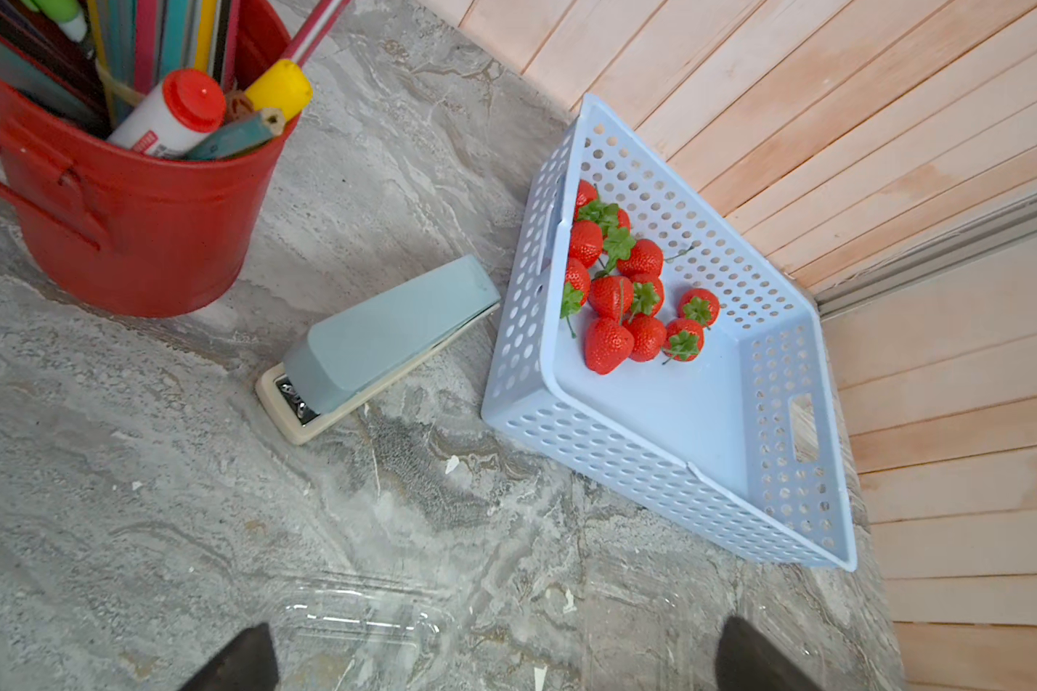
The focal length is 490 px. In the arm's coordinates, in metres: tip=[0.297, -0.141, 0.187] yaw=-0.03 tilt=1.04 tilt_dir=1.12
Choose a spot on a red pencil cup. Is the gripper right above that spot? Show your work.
Red pencil cup: pixel (136, 226)
Going straight down, the gripper lands at: (279, 624)
Offset right in the picture ≈ -0.088 m
Offset up in the picture ≈ 0.120 m
Picture right, in the arm's axes = (cos(yaw), sin(yaw)) = (cos(-0.03), sin(-0.03)) = (1.000, -0.030)
Picture up, in the arm's axes = (-sin(yaw), cos(yaw)) = (0.030, 1.000)
Move = offset right × picture right + offset up × picture up = -0.088 × (1.000, -0.030) + 0.120 × (0.030, 1.000) = (-0.084, 0.123) m
Goal = tip + move = (0.297, -0.141) + (-0.084, 0.123) = (0.213, -0.018) m
Length of the move = √((-0.084)² + 0.123²) = 0.149 m
Lined up (within 0.02 m)? 0.149 ≥ 0.02, so no
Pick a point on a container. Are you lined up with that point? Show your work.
Container: pixel (712, 438)
Going straight down, the gripper lands at: (279, 624)
Offset right in the picture ≈ 0.365 m
Offset up in the picture ≈ 0.144 m
Picture right, in the arm's axes = (cos(yaw), sin(yaw)) = (cos(-0.03), sin(-0.03)) = (1.000, -0.030)
Picture up, in the arm's axes = (-sin(yaw), cos(yaw)) = (0.030, 1.000)
Move = offset right × picture right + offset up × picture up = 0.365 × (1.000, -0.030) + 0.144 × (0.030, 1.000) = (0.369, 0.133) m
Goal = tip + move = (0.297, -0.141) + (0.369, 0.133) = (0.666, -0.008) m
Length of the move = √(0.369² + 0.133²) = 0.392 m
Lined up (within 0.02 m)? 0.392 ≥ 0.02, so no
